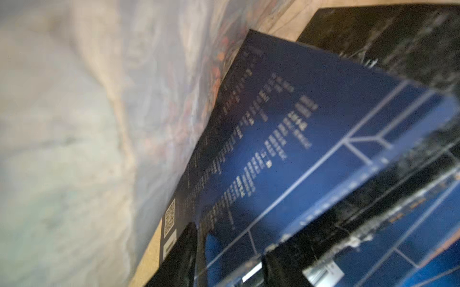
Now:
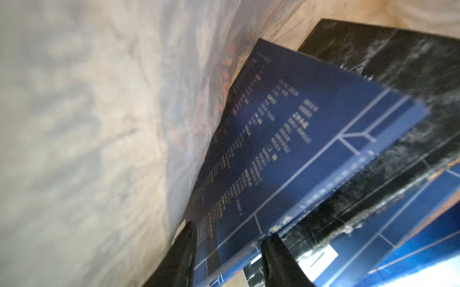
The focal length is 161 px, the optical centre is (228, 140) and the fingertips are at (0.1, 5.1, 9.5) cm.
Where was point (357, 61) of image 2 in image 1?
[359, 46]
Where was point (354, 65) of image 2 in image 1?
[355, 50]
